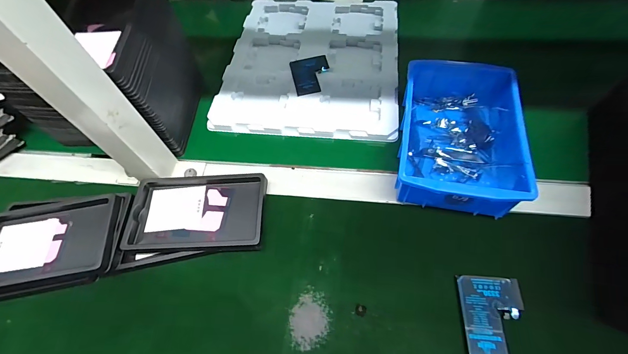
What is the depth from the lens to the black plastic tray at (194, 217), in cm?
36.7
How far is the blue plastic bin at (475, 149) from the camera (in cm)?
37.3
